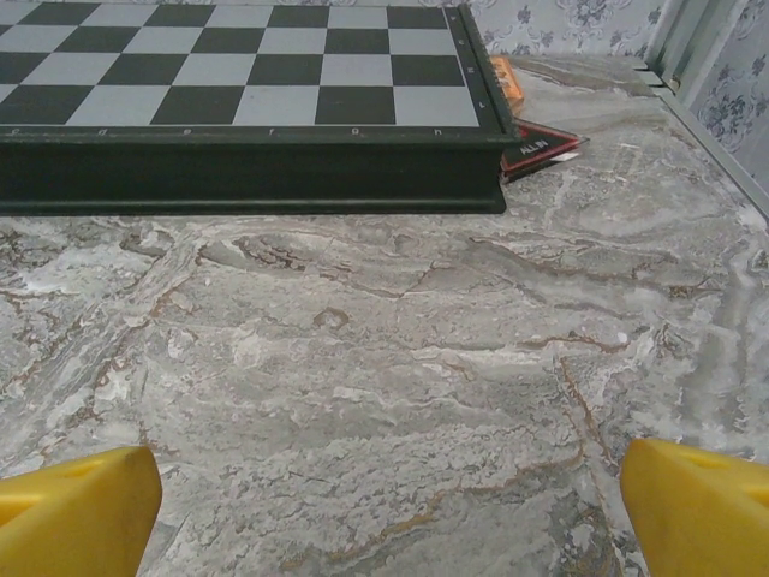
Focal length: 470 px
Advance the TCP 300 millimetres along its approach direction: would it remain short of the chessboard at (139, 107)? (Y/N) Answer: N
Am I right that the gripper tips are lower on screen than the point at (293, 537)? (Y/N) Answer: N
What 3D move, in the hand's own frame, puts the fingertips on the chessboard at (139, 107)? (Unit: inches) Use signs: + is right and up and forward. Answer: (-4.9, 2.2, 7.2)
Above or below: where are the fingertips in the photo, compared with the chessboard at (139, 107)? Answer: below
